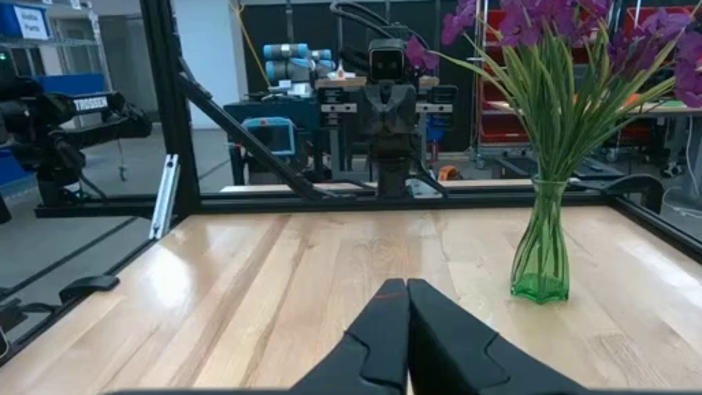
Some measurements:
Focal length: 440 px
Does the gap between the lens and pixel (x=444, y=377) exceed 0.03 m? Yes or no? yes
closer one? pixel (x=301, y=316) / pixel (x=130, y=53) pixel (x=301, y=316)
How far into the scene is pixel (x=199, y=88), counting from the camera? Give it in m. Just the number. 0.739
I want the one farther from the camera, pixel (x=664, y=134) or pixel (x=173, y=343). pixel (x=664, y=134)
